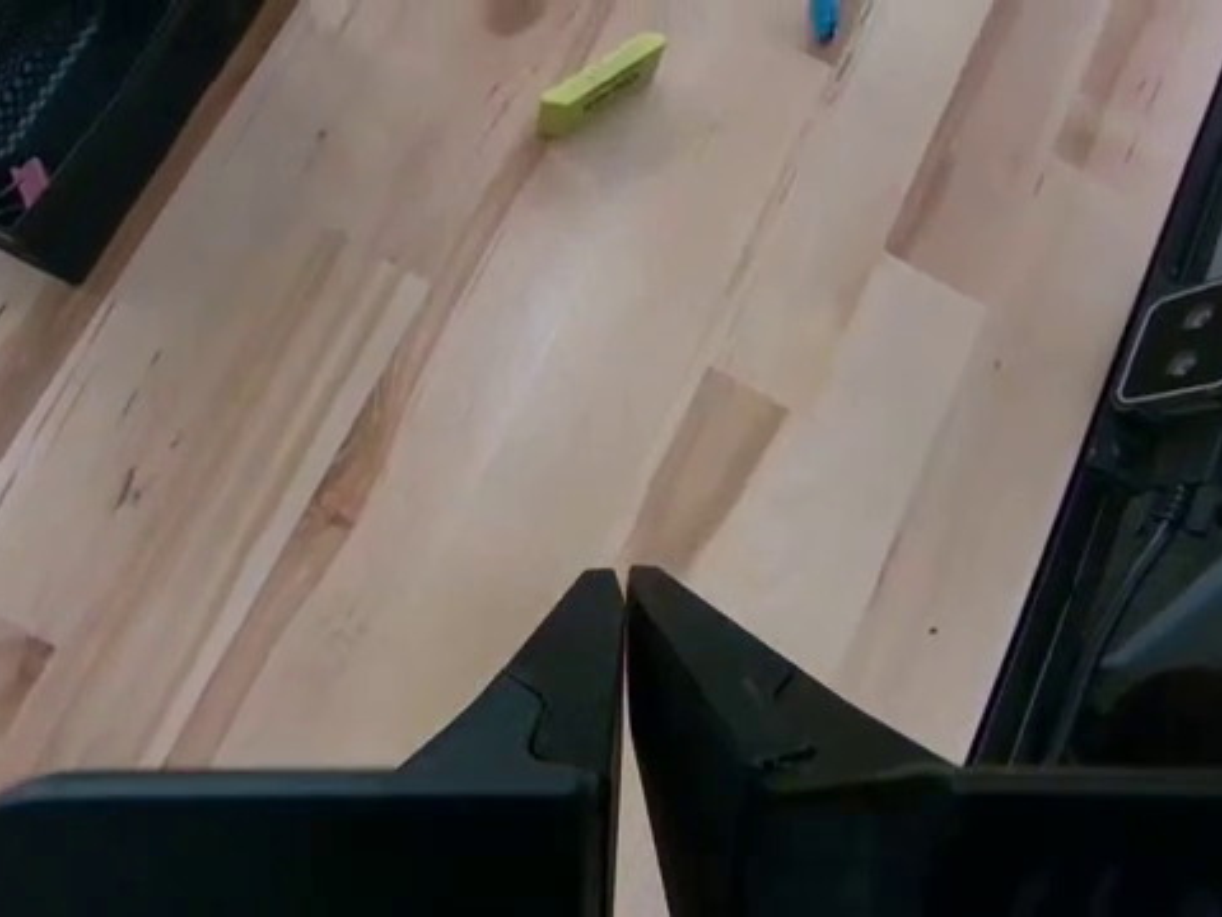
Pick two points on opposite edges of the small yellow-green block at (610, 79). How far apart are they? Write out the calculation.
True size ≈ 5.2 cm
Edges: (538, 125), (665, 45)
Size in the image = √((665 - 538)² + (125 - 45)²) = 150 px
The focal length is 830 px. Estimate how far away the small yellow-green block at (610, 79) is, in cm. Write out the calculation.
Depth = focal length × true size / size in the image = 830 × 5.2 / 150 = 28.8 cm
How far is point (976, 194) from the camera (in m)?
0.30
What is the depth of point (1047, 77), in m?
0.31
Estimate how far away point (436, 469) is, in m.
0.26
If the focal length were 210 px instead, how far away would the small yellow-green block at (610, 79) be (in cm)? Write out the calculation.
Depth = focal length × true size / size in the image = 210 × 5.2 / 150 = 7.3 cm
